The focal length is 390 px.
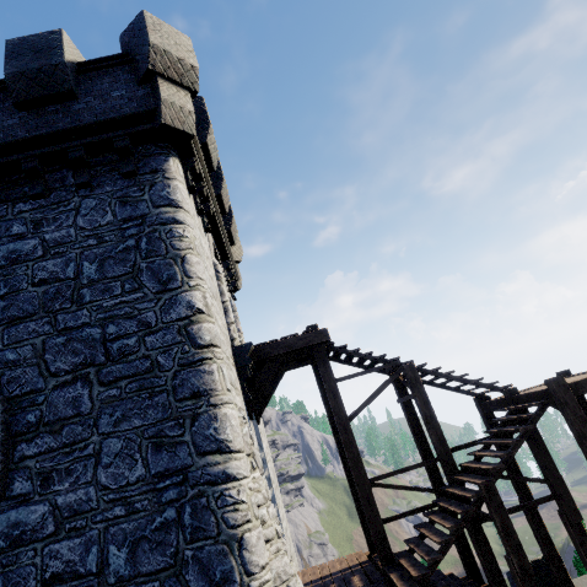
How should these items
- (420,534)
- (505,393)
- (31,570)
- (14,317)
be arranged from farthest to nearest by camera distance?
(505,393)
(420,534)
(14,317)
(31,570)

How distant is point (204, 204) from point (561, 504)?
12145 millimetres

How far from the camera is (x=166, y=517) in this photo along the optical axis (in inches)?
243

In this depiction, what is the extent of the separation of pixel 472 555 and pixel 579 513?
2.93m

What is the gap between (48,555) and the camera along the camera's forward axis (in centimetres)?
598

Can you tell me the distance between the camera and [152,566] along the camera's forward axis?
596cm

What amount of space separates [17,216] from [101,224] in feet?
6.09

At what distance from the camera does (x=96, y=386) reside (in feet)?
22.5

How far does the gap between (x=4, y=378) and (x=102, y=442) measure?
7.31 ft

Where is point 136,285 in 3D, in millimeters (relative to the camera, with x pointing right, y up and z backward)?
(-3068, 174, -7510)

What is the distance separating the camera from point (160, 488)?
6319 millimetres

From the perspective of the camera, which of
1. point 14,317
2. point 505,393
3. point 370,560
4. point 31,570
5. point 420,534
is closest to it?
point 31,570

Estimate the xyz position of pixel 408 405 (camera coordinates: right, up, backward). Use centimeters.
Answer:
(352, -344, -1259)

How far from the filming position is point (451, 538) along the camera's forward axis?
8.56m

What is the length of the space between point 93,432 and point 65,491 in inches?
36.3

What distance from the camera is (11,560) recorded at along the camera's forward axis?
5949 millimetres

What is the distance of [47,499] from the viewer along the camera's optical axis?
6235mm

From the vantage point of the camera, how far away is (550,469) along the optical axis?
10.6 meters

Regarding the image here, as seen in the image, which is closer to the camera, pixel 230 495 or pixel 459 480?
pixel 230 495

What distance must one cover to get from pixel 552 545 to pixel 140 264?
13.3 meters

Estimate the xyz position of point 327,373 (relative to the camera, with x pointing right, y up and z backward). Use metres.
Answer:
(0.92, -2.25, -11.36)

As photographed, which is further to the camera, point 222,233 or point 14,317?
point 222,233

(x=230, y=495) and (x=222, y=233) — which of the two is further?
(x=222, y=233)
